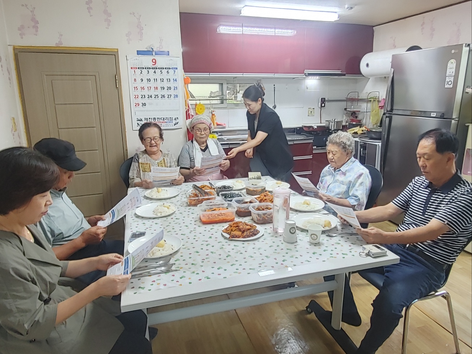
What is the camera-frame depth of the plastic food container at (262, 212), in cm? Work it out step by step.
Opposite edges: (249, 208), (272, 208)
Actual span across the view ≈ 11.0 cm
Span in pixels = 272 - 249 = 23 px
Focal length ≈ 310 px
Distance from the camera = focal length · actual span / span in pixels = 310 · 11.0 / 23 = 148.3 cm
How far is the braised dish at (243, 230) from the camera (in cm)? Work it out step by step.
Opposite edges: (222, 231), (259, 231)
Actual span across the view ≈ 15.9 cm
Span in pixels = 259 - 222 = 37 px
Distance from the camera = focal length · actual span / span in pixels = 310 · 15.9 / 37 = 133.2 cm
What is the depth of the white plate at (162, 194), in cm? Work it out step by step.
Opposite edges: (144, 193), (179, 193)
Actual span across the view ≈ 21.8 cm
Span in pixels = 179 - 144 = 35 px
Distance from the camera = focal length · actual span / span in pixels = 310 · 21.8 / 35 = 193.1 cm
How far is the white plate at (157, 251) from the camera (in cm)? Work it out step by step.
Opposite edges: (127, 248), (181, 245)
Actual span across the view ≈ 22.0 cm
Span in pixels = √((181 - 127)² + (248 - 245)²) = 54 px
Distance from the camera = focal length · actual span / span in pixels = 310 · 22.0 / 54 = 126.3 cm
